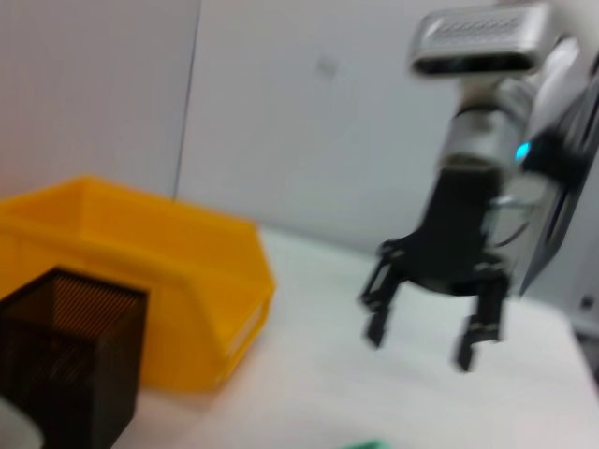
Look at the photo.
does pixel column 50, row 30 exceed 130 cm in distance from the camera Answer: No
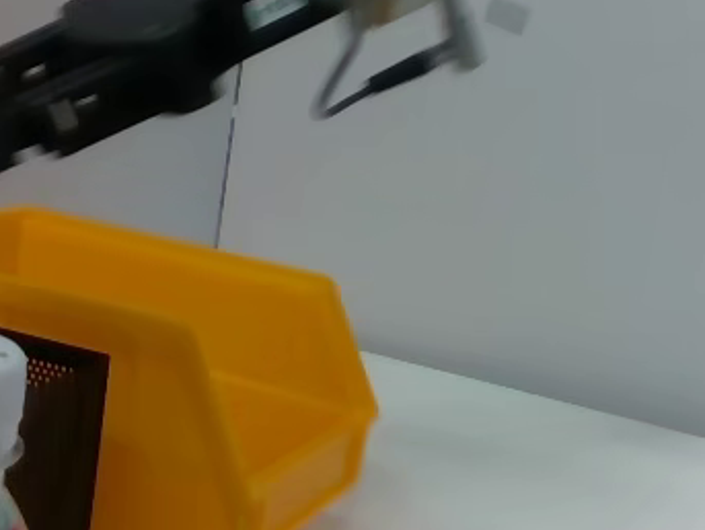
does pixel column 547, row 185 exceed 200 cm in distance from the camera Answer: No
